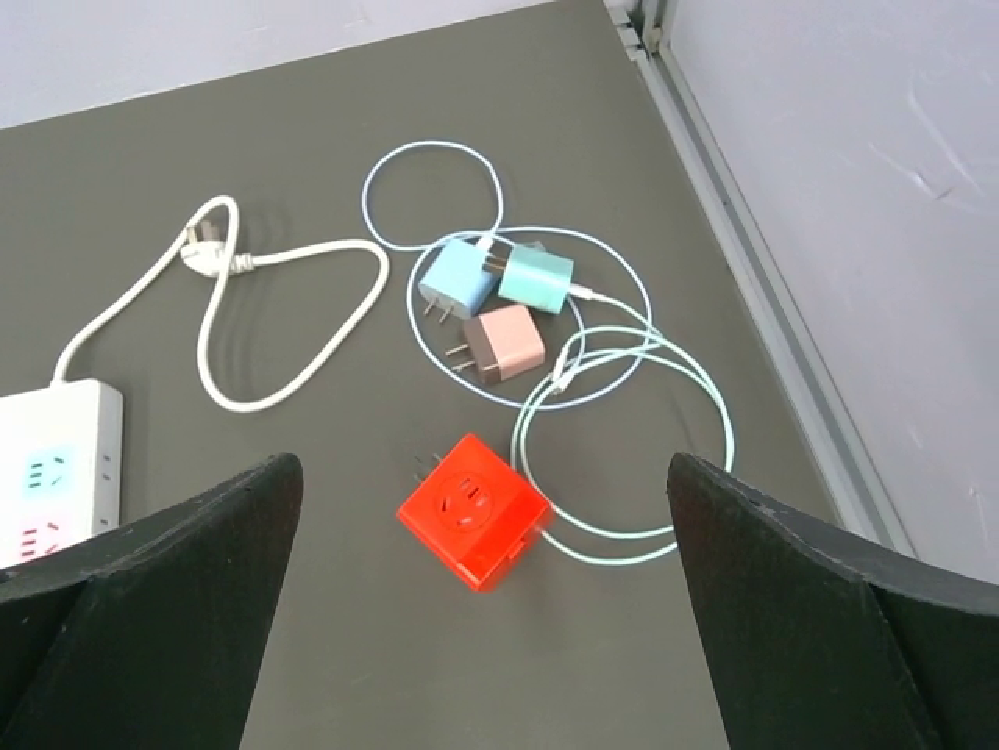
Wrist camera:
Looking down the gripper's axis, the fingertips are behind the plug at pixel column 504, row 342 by 7.4 inches.
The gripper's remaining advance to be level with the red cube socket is 2.8 inches.
